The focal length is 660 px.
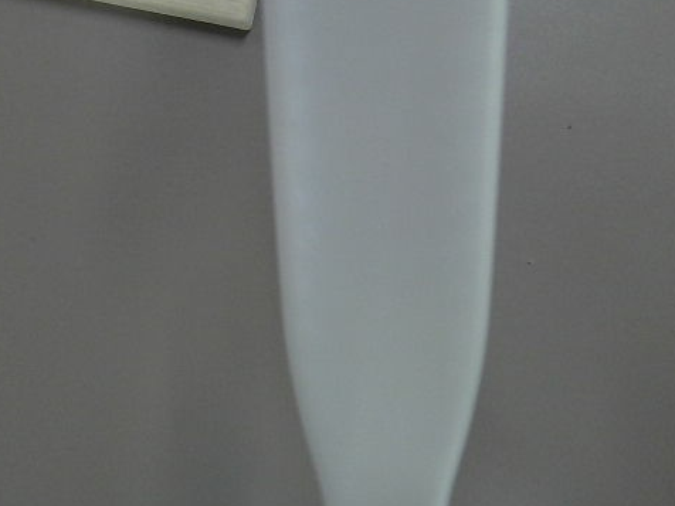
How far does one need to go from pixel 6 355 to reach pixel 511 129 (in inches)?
15.52

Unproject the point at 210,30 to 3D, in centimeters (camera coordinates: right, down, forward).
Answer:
(-8.9, -15.7, 45.6)

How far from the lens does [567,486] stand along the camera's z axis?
0.453m

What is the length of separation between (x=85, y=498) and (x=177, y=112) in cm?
28.6

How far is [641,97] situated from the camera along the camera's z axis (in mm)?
439

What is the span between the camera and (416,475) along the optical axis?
5.10 inches

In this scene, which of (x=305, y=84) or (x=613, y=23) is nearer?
(x=305, y=84)

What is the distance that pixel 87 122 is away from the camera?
46.5cm

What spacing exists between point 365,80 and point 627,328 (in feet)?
1.266

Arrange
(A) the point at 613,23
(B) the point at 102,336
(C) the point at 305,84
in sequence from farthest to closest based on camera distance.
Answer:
(B) the point at 102,336 > (A) the point at 613,23 > (C) the point at 305,84

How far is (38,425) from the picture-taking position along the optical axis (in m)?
0.476

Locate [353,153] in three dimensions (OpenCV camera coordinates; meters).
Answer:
(0.003, -0.019, 0.122)

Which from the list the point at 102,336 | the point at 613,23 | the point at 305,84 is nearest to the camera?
the point at 305,84

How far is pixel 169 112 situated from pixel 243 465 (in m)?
0.256

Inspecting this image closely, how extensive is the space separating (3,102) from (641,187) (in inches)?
17.76

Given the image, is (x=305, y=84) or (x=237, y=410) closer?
(x=305, y=84)

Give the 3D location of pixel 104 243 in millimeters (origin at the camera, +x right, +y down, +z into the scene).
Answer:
(-168, -7, 468)

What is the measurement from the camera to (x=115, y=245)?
1.532 ft

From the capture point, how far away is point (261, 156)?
45.8 centimetres

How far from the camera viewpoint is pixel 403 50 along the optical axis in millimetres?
119

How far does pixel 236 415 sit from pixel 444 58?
0.388 meters

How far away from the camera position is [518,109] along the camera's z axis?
445 millimetres

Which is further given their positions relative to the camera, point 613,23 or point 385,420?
point 613,23
